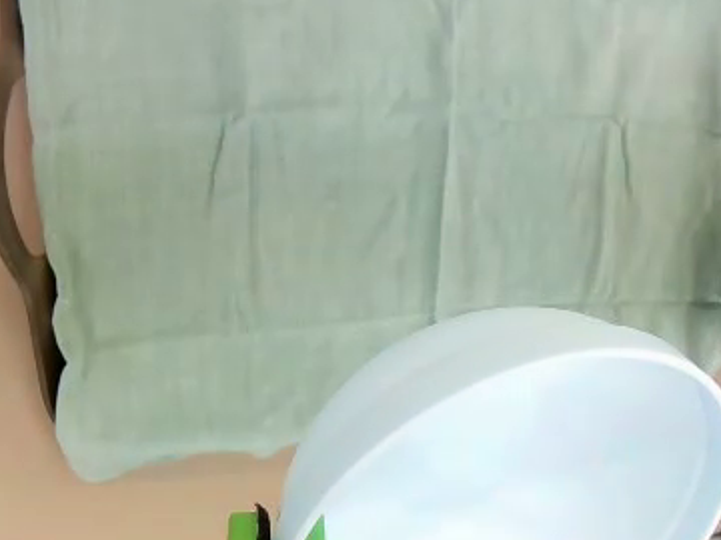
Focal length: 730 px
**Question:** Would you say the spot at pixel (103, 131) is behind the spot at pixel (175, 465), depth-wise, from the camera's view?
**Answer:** Nope.

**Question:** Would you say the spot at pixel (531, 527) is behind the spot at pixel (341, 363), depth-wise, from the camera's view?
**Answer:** Nope.

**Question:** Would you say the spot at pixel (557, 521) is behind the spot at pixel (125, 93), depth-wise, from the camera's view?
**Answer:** Nope.

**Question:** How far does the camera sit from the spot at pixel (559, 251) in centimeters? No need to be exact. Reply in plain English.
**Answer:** Roughly 40 cm.

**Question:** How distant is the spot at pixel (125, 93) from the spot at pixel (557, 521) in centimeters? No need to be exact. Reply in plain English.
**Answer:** Looks like 26 cm.

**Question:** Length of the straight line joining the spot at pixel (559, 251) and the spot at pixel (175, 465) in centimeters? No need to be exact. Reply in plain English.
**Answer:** They're about 25 cm apart.

